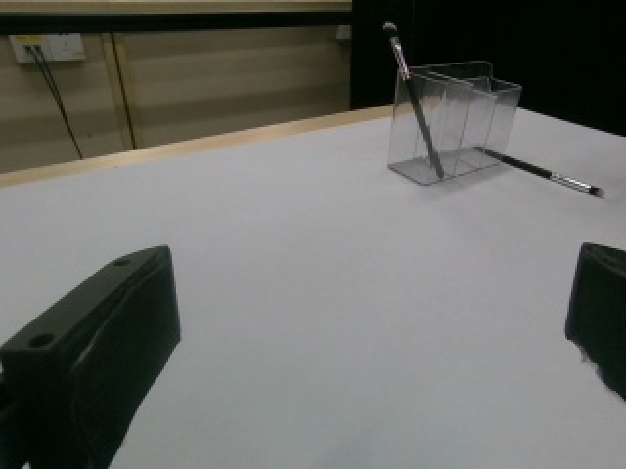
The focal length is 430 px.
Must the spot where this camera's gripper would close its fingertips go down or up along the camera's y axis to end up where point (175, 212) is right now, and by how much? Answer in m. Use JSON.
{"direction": "up", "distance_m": 0.026}

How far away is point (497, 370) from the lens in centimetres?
22.3

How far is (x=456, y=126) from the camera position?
1.297ft

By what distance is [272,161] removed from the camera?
0.453 meters

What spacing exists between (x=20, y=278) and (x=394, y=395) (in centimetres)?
24.4

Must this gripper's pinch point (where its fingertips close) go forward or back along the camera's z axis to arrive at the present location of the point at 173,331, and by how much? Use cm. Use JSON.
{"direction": "back", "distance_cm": 2.7}

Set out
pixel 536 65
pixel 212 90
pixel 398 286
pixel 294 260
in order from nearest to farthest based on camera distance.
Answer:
pixel 398 286
pixel 294 260
pixel 536 65
pixel 212 90

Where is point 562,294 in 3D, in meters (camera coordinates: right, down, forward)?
(0.168, 0.040, 0.279)

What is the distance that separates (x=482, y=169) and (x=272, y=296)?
299mm

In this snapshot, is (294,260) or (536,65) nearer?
(294,260)

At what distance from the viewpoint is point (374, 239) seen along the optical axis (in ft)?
1.084

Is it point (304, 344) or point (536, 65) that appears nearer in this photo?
point (304, 344)

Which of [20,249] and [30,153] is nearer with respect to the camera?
[20,249]

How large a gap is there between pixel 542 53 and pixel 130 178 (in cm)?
101.5

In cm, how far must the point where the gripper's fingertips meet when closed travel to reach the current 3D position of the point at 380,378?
12.5

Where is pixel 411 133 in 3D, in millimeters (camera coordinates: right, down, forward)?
(95, -97, 406)

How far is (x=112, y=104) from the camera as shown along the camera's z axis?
1.380m

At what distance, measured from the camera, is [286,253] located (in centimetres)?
31.2

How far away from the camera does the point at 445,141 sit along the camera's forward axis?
1.303ft

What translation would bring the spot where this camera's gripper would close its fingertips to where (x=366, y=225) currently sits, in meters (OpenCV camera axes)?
(0.030, -0.015, 0.234)

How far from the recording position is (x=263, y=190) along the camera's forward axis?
1.300ft

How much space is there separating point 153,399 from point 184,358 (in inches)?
1.05

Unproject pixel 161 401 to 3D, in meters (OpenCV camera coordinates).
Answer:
(-0.072, 0.079, 0.203)

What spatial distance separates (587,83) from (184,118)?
1.229 meters

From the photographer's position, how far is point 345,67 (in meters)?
1.802

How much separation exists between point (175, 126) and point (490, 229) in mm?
1385

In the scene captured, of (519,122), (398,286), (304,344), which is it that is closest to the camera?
(304,344)
